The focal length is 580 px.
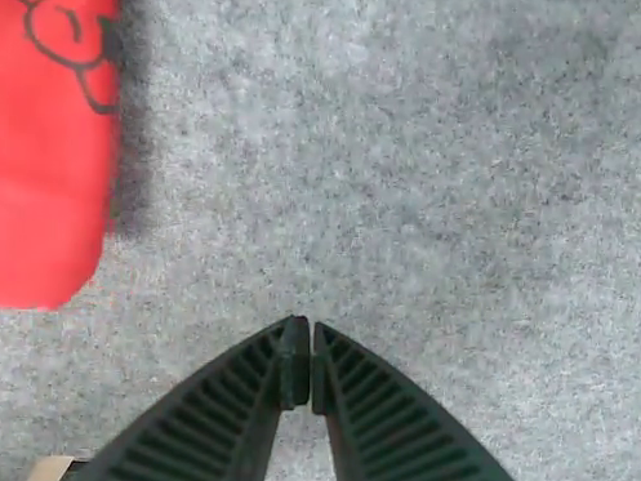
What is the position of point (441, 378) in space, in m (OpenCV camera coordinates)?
(0.055, 0.063, 0.264)

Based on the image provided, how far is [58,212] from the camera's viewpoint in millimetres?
214

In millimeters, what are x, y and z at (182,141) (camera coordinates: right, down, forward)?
(-54, -39, 232)

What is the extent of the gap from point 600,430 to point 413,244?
0.134 m

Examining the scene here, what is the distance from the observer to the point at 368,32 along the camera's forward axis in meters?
0.221

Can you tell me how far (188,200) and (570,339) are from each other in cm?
17.9

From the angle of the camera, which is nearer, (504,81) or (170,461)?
(170,461)

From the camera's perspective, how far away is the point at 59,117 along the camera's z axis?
0.699ft

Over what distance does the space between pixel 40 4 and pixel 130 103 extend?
0.142 ft

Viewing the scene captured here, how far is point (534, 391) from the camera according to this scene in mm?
267

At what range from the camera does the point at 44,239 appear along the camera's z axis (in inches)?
8.41

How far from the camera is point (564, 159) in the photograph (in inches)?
9.30

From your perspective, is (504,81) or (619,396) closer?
(504,81)

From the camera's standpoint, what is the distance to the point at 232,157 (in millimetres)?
235

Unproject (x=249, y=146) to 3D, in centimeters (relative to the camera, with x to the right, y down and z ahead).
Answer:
(-2.8, -3.8, 23.3)

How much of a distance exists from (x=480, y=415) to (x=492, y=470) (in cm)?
19.7

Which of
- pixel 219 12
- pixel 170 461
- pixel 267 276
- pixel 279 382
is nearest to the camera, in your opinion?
pixel 170 461

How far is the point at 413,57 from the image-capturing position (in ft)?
0.735

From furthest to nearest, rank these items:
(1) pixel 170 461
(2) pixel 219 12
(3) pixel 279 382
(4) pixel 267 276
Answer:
(4) pixel 267 276
(2) pixel 219 12
(3) pixel 279 382
(1) pixel 170 461

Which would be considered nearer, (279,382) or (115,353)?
(279,382)

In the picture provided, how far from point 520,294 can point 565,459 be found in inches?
3.63

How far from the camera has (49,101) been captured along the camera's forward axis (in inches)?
8.35

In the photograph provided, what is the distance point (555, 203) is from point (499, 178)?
0.027m
